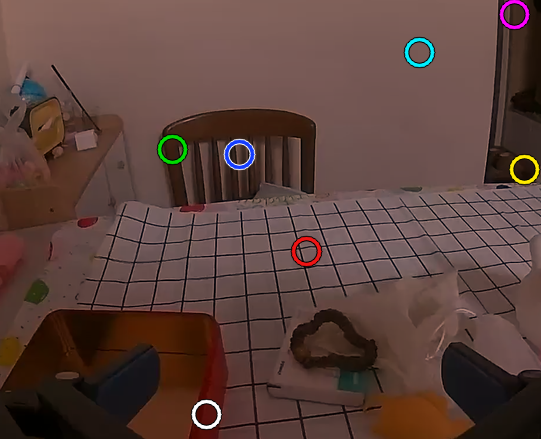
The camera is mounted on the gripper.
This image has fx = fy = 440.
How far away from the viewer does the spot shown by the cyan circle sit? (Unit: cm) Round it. 135
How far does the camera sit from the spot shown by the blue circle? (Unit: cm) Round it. 137
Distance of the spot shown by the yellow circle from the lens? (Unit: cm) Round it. 278
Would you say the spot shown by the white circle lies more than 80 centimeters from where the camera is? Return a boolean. false
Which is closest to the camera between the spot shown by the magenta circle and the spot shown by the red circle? spot shown by the red circle
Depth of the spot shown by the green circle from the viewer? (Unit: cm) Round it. 131
